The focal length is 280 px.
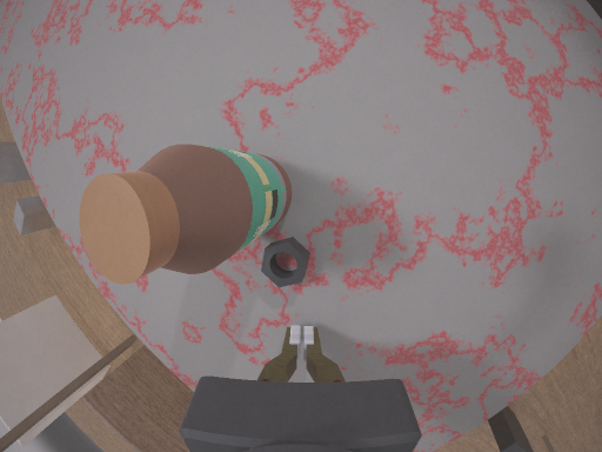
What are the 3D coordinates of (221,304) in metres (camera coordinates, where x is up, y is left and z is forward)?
(-0.057, 0.058, 0.194)

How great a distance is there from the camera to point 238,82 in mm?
161

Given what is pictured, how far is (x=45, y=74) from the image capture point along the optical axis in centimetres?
19.3

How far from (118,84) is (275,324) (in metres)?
0.229

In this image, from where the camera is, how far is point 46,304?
4.982 ft

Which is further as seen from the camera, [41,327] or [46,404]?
[41,327]

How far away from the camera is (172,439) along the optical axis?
3.527 ft

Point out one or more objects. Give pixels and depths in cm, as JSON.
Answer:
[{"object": "bottle", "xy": [181, 211], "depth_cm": 7.4}, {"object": "nut", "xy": [281, 273], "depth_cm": 17.2}]

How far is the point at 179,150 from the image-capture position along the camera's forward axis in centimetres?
8.7

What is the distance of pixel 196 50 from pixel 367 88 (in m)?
0.120

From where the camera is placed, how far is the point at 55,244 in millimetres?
1529

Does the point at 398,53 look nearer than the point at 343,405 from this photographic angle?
No

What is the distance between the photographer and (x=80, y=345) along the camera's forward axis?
1557 millimetres

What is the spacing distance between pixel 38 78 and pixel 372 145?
0.380 m

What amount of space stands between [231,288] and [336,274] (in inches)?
2.93

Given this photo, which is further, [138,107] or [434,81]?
[138,107]

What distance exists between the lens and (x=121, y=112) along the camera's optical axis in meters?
0.181

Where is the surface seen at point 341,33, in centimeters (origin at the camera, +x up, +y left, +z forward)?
(11.8, -2.5, 14.4)
